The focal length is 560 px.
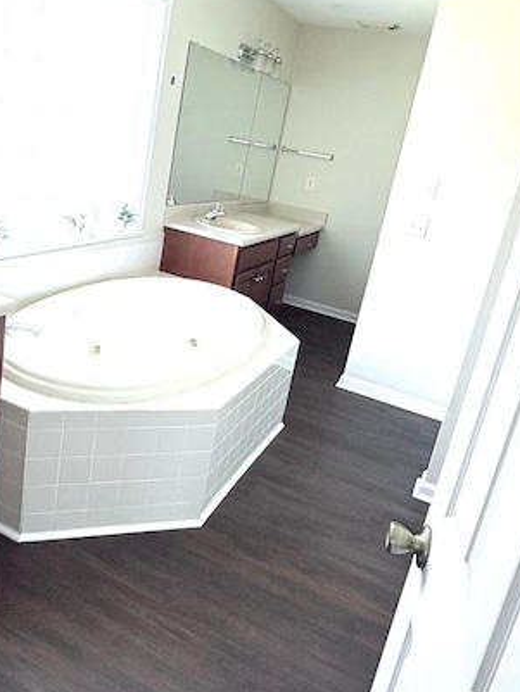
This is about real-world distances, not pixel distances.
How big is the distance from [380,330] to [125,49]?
7.33ft

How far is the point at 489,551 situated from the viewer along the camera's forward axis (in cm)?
68

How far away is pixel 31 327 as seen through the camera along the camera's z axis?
2.26 meters

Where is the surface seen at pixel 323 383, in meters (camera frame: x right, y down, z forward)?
(0.39, 0.23, 3.80)

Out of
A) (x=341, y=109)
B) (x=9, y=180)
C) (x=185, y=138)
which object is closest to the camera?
(x=9, y=180)

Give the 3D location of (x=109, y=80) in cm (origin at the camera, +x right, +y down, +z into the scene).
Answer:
(-82, -144, 287)

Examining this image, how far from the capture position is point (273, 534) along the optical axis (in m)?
2.32

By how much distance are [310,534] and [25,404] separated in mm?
1237

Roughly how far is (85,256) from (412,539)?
8.04 feet

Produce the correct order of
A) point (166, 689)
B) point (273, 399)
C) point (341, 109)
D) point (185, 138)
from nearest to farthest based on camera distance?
point (166, 689), point (273, 399), point (185, 138), point (341, 109)

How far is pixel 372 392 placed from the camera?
147 inches

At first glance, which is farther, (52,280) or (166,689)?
(52,280)

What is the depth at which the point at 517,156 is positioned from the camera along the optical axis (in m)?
3.08

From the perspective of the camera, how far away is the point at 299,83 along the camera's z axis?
15.6 ft

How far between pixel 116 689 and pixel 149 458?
0.73 metres

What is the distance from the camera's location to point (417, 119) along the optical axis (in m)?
3.21

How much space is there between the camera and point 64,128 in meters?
2.68

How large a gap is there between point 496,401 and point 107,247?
8.71ft

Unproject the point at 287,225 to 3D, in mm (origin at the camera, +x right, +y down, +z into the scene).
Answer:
(201, -1018, 4618)

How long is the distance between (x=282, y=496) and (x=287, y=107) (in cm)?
357

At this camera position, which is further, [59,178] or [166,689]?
[59,178]

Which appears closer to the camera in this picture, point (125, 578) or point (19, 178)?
point (125, 578)

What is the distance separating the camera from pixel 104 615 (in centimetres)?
178
